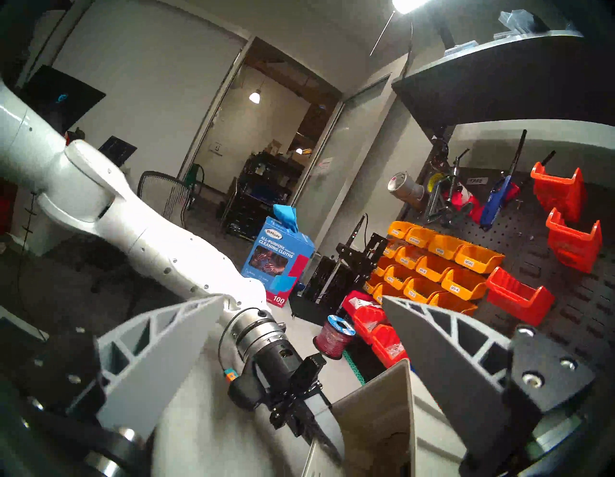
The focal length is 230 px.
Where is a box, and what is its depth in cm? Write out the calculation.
Location: (280, 254)
Edges: (251, 249), (300, 275)
Size in the image = sqrt((300 - 251)**2 + (275 - 249)**2) = 55 px
Physical size ~ 17.7 cm
Distance from the camera = focal length * physical size / size in the image = 230 * 17.7 / 55 = 74.0 cm
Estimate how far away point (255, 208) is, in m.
4.096
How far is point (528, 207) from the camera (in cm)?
52.0
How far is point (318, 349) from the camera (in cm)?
64.4
